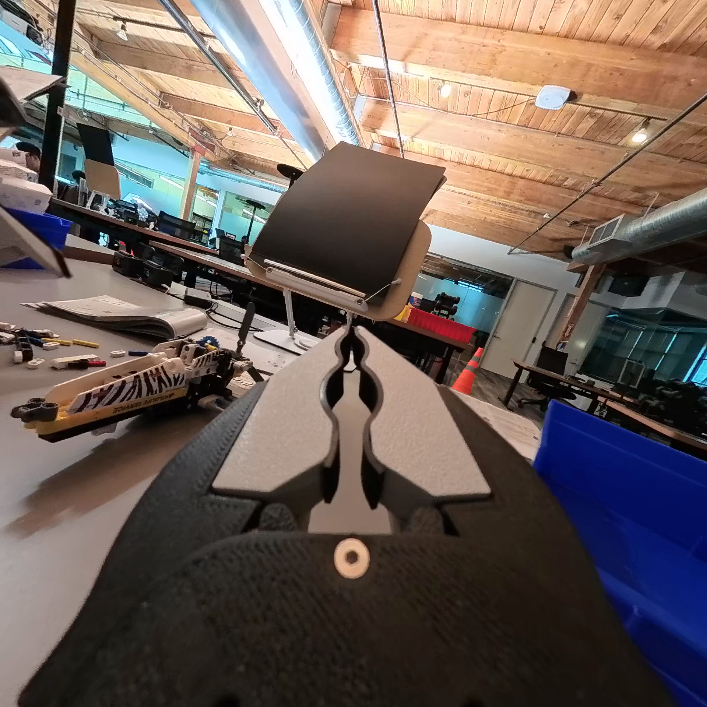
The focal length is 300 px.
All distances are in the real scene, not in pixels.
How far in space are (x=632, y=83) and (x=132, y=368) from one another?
408.5 centimetres

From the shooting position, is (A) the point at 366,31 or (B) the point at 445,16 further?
(A) the point at 366,31

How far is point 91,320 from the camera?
0.400 m

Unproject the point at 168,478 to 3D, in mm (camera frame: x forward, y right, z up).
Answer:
(67, -41, -28)

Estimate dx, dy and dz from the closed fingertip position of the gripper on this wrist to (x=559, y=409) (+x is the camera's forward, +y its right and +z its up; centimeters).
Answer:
(25.1, 28.0, -9.1)

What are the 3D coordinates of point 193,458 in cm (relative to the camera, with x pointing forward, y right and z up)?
(7.1, -3.8, -2.5)

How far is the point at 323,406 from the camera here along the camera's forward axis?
87 millimetres

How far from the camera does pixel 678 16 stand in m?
2.165

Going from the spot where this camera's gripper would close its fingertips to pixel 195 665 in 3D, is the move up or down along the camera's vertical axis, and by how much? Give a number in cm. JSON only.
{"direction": "down", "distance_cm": 5.6}

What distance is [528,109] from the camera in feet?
11.313

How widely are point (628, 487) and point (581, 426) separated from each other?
8.1 cm

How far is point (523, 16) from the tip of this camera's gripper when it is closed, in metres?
3.950

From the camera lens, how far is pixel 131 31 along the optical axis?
14.367ft

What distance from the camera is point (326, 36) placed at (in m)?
3.007

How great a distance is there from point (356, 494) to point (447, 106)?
5036 mm

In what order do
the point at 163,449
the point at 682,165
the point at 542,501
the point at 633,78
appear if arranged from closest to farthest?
the point at 542,501
the point at 163,449
the point at 633,78
the point at 682,165

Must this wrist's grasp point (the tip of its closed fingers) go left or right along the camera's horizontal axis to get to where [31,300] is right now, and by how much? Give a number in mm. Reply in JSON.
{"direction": "left", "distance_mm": 450}

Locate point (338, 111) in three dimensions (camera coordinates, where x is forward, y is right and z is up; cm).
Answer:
(332.3, -16.7, 270.9)

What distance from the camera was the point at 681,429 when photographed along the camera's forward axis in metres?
1.843

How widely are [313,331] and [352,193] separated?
5.741 ft

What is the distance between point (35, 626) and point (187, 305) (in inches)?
27.06

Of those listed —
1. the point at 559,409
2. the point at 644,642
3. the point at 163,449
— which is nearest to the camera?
the point at 644,642

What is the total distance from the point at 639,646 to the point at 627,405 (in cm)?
258.8

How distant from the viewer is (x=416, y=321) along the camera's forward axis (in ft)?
6.089

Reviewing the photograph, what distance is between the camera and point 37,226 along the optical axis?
0.534 metres

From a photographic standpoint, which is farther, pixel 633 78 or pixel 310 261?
pixel 633 78

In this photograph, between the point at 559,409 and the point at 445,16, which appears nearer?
the point at 559,409
